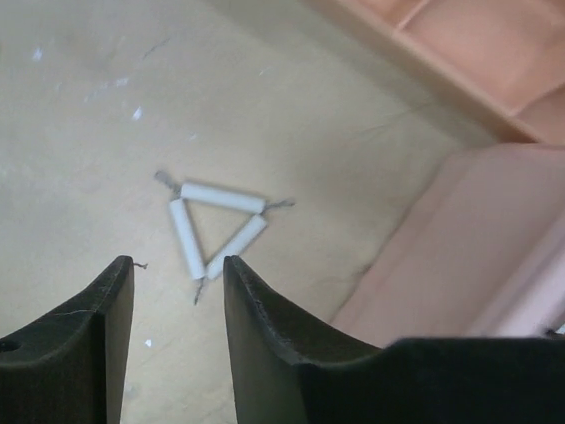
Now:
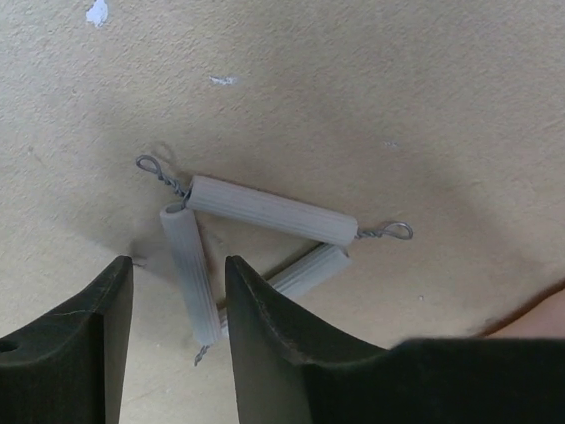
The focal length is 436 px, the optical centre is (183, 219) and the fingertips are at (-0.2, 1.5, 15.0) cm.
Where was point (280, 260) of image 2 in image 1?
[230, 223]
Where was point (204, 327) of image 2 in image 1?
[194, 266]
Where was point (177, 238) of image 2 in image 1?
[175, 213]
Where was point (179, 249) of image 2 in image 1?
[177, 219]
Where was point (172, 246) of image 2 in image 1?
[174, 217]
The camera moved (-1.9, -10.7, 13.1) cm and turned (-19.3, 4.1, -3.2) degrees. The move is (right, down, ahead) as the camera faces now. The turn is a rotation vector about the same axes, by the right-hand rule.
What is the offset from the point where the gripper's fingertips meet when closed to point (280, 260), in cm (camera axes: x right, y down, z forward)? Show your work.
Match in image 1: (230, 223)
Lens distortion: small
Without the rotation = (230, 223) rotated by (19.3, -4.1, 3.2) degrees = (204, 73)
Parallax in y = 73 − 260 = -187 px
Pixels from centre = 73 − 219 = -146 px
Depth = (focal length × move down − pixels from centre × move ahead) / parallax = (436 × (-10.7) − (-146) × 13.1) / (-187) = (-4665.2 − (-1912.6)) / (-187) = -2752.6 / (-187) = 14.7 cm
Right of the camera = (x − centre x) × depth / focal length = (280 − 183) × 14.7 / 436 = 3.3 cm
Down from the camera = (y − centre y) × depth / focal length = (260 − 219) × 14.7 / 436 = 1.4 cm
From the fingertips = (right, down, depth) − fingertips = (3.3, 1.4, 14.7) − (-0.2, 1.5, 15.0) = (3.5, -0.1, -0.3) cm
Would the fingertips close on that exact spot? maybe
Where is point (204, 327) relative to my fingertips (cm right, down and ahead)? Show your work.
Match in image 1: (194, 266)
Lens distortion: small
Without the rotation = (194, 266) rotated by (19.3, -4.1, 3.2) degrees = (164, 117)
Parallax in y = 117 − 327 = -210 px
Pixels from centre = 117 − 219 = -102 px
Depth = (focal length × move down − pixels from centre × move ahead) / parallax = (436 × (-10.7) − (-102) × 13.1) / (-210) = (-4665.2 − (-1336.2)) / (-210) = -3329 / (-210) = 15.9 cm
Right of the camera = (x − centre x) × depth / focal length = (204 − 183) × 15.9 / 436 = 0.8 cm
Down from the camera = (y − centre y) × depth / focal length = (327 − 219) × 15.9 / 436 = 3.9 cm
From the fingertips = (right, down, depth) − fingertips = (0.8, 3.9, 15.9) − (-0.2, 1.5, 15.0) = (1.0, 2.4, 0.9) cm
Would the fingertips close on that exact spot? no
